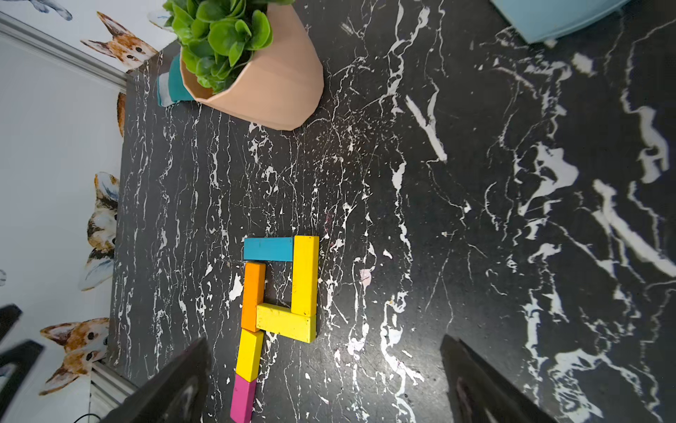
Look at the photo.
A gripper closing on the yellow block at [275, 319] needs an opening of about 3 centimeters.
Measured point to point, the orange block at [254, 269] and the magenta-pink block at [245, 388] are 16 centimeters apart.
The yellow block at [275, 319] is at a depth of 31 centimeters.
